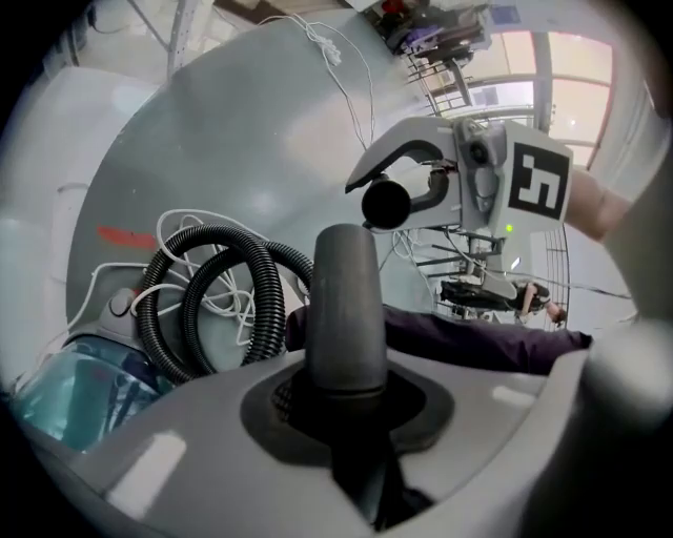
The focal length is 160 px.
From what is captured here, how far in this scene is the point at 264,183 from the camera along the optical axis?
0.376 meters

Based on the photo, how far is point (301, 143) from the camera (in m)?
0.437

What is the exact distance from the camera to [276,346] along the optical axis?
0.517 ft

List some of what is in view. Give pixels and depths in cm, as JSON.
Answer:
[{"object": "dark grey plastic tube", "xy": [344, 305], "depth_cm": 8.2}, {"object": "black ribbed hose", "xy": [216, 299], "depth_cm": 31.2}]

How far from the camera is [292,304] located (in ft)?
1.463

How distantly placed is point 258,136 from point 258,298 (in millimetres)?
459

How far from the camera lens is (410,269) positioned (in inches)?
46.56

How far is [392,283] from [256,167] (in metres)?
0.905

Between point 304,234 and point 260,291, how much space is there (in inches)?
13.08

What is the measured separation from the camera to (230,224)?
0.328 metres

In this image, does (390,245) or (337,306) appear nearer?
(337,306)

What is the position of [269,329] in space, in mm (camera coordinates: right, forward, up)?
(-80, 161, -68)

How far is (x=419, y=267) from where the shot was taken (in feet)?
4.360

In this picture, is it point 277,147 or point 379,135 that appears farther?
point 379,135

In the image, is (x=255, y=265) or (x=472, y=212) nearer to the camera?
(x=472, y=212)

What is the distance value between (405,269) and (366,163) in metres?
1.078

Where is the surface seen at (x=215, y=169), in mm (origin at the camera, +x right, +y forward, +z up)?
(-301, 280, 237)

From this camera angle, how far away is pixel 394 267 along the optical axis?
975mm
